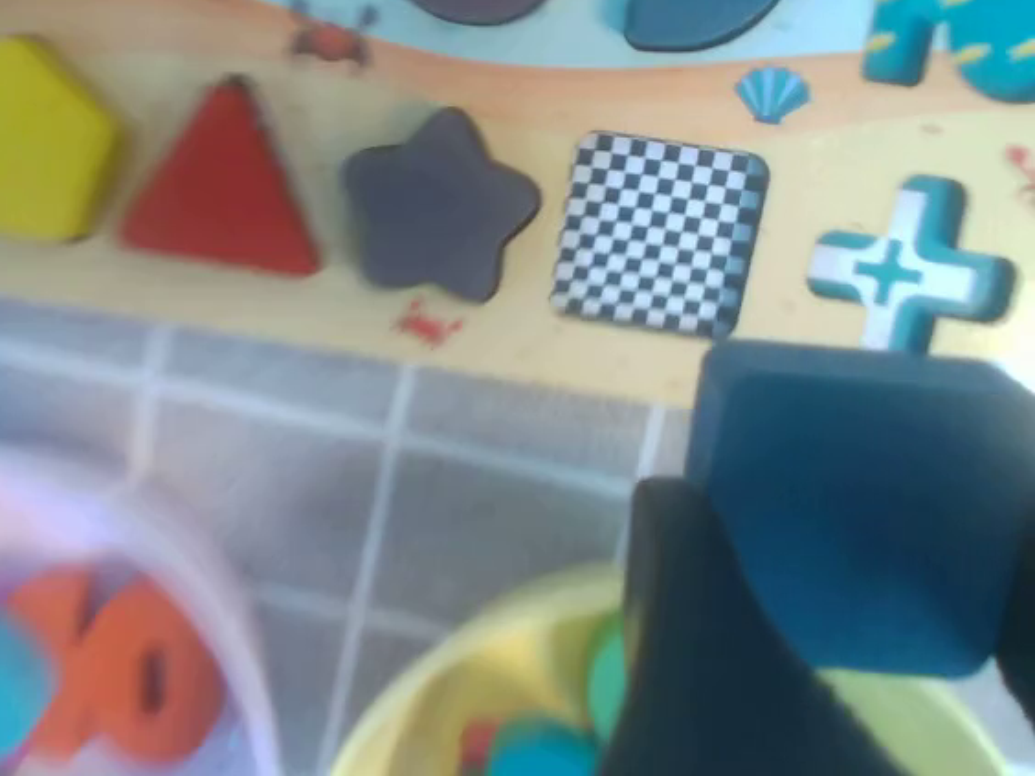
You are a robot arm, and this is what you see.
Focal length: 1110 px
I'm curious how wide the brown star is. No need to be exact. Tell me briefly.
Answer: 34 mm, roughly.
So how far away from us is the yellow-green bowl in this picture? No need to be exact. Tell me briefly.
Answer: The yellow-green bowl sits about 221 mm away.
